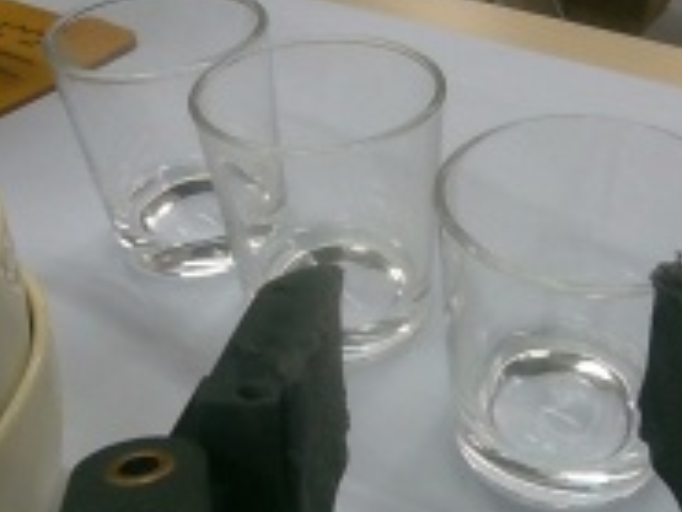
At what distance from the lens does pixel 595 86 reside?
400mm

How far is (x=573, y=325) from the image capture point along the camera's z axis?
0.541 ft

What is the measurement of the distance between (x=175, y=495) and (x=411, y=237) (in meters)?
0.180

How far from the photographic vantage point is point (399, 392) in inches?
9.89

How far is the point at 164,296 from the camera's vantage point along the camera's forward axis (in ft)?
0.974

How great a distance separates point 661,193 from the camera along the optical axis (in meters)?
0.202

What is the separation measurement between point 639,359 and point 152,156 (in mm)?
170

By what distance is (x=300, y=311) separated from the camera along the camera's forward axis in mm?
90

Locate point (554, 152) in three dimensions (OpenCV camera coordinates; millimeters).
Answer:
(57, -28, 211)

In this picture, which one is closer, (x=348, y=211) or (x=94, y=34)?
(x=348, y=211)

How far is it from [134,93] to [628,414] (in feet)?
0.566

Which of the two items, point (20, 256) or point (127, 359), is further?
point (20, 256)

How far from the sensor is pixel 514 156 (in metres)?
0.210

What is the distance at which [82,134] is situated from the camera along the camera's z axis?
0.907ft

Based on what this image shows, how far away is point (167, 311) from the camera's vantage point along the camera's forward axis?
0.954 ft

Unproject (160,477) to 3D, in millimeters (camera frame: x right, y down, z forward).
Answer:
(-15, 18, 67)

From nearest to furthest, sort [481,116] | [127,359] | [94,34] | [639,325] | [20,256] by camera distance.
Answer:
[639,325], [127,359], [94,34], [20,256], [481,116]

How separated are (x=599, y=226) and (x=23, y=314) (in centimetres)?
14.7

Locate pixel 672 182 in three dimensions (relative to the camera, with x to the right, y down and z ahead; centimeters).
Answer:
(8.5, -1.9, 19.9)

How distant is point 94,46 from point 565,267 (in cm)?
18.4

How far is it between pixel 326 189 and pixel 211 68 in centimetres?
6.1

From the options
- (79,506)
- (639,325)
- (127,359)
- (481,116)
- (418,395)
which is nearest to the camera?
(79,506)

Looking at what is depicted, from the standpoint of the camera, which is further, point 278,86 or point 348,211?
point 278,86
